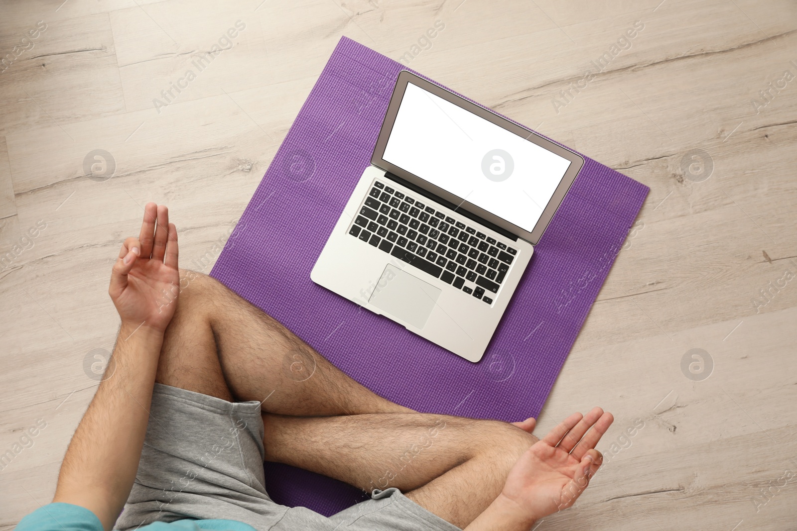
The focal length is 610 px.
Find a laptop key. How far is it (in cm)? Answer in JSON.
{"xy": [416, 261], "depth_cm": 97.9}
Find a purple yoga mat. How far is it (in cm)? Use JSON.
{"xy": [378, 340], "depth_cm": 101.4}
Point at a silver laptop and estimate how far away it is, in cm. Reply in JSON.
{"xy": [444, 216], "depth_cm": 97.3}
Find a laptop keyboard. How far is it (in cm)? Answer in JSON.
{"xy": [434, 241], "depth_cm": 97.7}
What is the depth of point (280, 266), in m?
1.027
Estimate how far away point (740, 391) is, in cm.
103.2
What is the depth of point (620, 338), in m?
1.038
